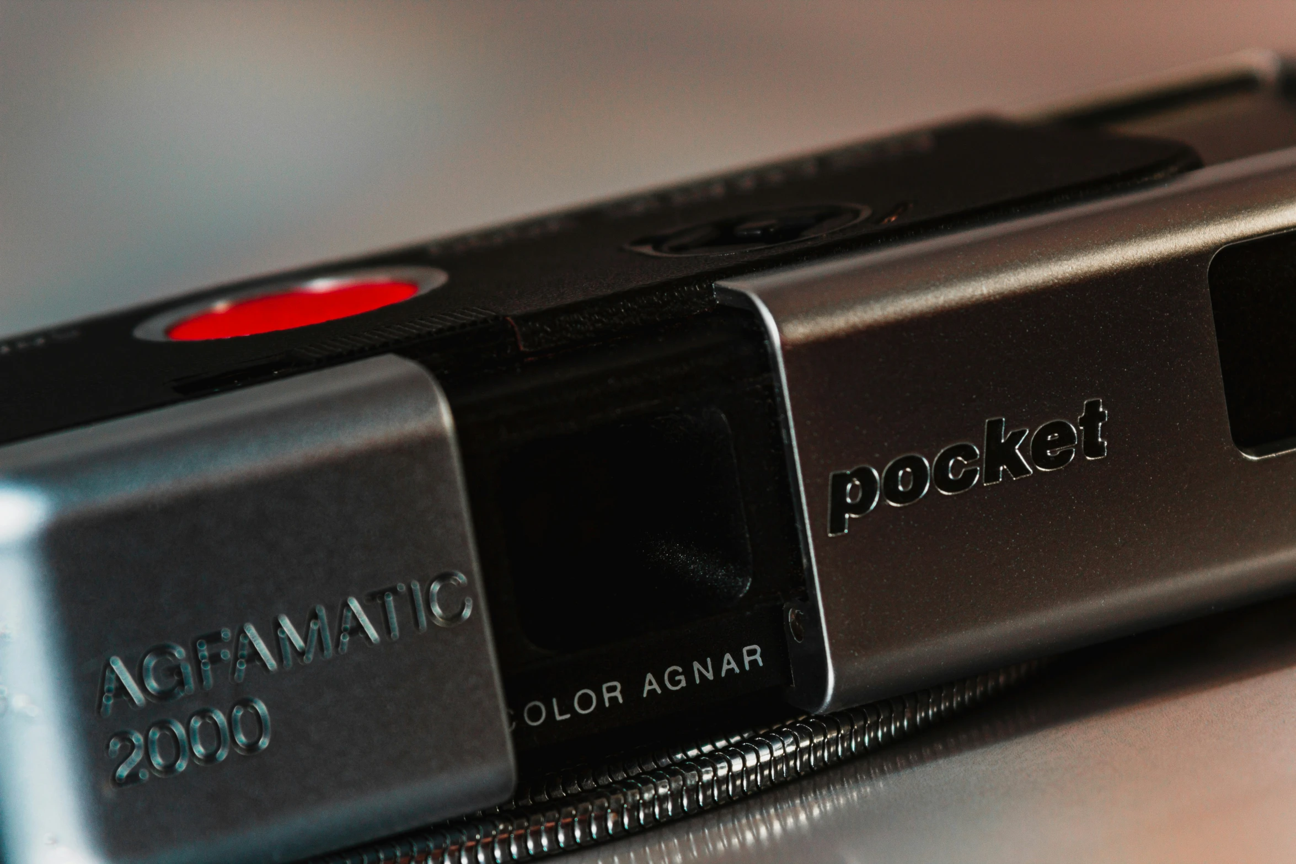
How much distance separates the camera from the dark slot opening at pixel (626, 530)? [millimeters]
124
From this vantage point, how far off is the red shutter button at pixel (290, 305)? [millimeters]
154
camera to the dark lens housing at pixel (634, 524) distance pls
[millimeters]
124
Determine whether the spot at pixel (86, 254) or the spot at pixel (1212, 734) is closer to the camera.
spot at pixel (1212, 734)
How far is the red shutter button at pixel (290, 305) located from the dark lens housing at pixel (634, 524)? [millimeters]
39
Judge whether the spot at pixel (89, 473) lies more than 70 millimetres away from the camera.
yes
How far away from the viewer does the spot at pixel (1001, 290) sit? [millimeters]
126
